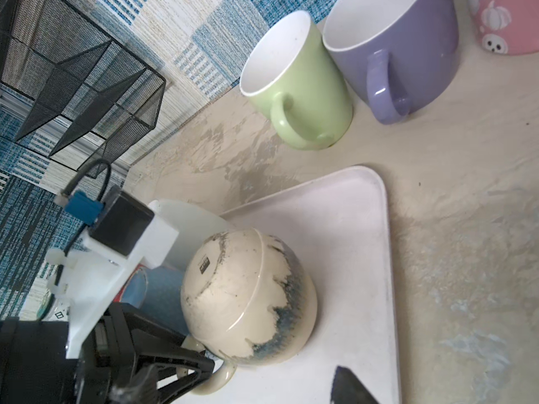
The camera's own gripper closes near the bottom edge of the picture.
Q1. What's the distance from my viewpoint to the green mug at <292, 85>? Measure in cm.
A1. 24.4 centimeters.

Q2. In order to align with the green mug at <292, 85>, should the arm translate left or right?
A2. Right.

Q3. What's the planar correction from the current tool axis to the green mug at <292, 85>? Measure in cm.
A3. 3.9 centimeters to the right, 8.1 centimeters up.

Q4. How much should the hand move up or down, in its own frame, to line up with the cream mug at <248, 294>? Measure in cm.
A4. 3.6 centimeters down.

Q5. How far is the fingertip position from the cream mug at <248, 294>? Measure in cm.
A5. 9.6 centimeters.

